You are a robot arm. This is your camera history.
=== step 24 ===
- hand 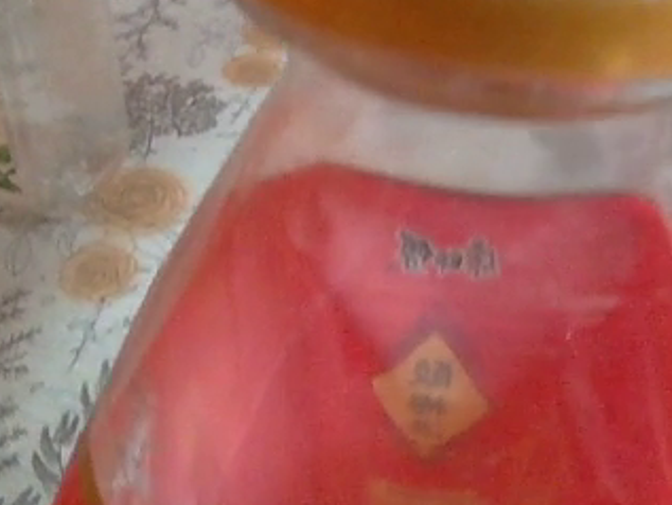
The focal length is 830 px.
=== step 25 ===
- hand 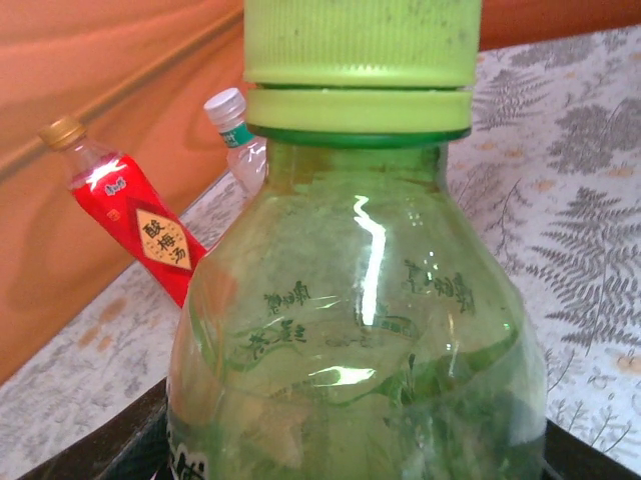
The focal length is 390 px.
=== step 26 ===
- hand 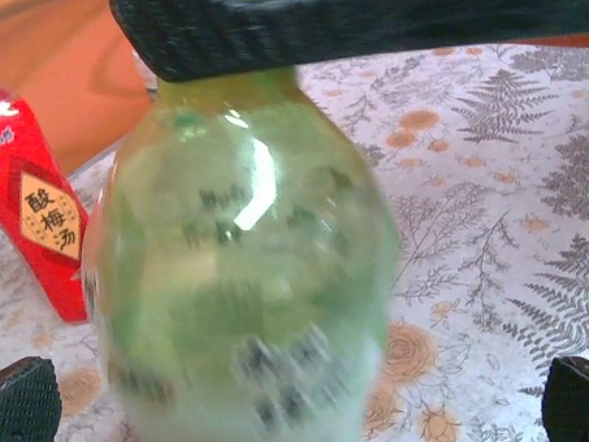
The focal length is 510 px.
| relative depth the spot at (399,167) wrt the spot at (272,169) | 388 mm |
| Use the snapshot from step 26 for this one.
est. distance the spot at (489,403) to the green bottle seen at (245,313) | 249 mm |
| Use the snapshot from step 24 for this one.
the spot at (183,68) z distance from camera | 410 mm |
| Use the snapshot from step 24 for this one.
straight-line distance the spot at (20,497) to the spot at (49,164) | 128 mm |
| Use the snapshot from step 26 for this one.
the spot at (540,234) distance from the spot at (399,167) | 144 mm |
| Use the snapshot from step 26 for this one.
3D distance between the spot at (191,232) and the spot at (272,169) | 17 mm |
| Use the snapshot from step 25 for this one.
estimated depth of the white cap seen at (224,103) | 373 mm |
